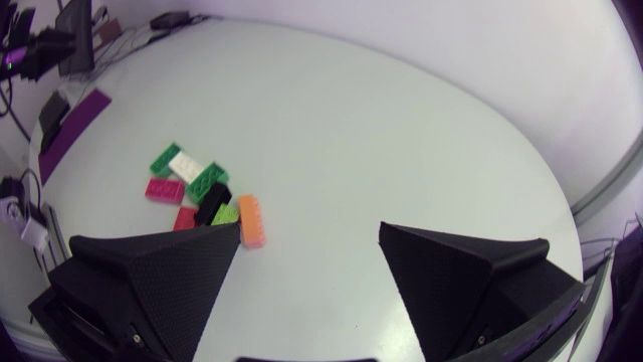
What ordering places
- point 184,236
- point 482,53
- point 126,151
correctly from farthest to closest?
point 482,53
point 126,151
point 184,236

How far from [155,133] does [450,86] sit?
0.737m

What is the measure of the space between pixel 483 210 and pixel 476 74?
1.345 feet

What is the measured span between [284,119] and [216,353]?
1.266ft

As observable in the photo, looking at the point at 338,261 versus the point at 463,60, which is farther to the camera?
the point at 463,60

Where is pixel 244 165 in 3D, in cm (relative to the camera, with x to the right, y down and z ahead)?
(-10.7, -0.6, 34.7)

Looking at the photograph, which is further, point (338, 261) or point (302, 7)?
point (302, 7)

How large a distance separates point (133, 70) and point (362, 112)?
0.754 meters

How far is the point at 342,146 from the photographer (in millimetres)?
376

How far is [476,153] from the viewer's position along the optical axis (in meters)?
0.390

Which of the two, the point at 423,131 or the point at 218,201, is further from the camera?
the point at 423,131

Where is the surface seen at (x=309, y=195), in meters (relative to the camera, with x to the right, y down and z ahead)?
(-0.004, 0.037, 0.322)

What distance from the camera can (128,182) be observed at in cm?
31.4

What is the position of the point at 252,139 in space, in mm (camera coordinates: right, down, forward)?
(-102, -51, 377)

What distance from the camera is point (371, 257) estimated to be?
0.896ft

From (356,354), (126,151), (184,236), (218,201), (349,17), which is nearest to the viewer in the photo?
(184,236)

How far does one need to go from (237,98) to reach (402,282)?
1.479 ft

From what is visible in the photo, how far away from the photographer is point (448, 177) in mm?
351

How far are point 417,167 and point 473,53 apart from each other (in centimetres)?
40.8

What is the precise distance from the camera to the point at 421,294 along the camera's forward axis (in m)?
0.070

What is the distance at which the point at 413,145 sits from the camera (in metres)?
0.388

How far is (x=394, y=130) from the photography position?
40.6cm

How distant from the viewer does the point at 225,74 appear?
493 mm
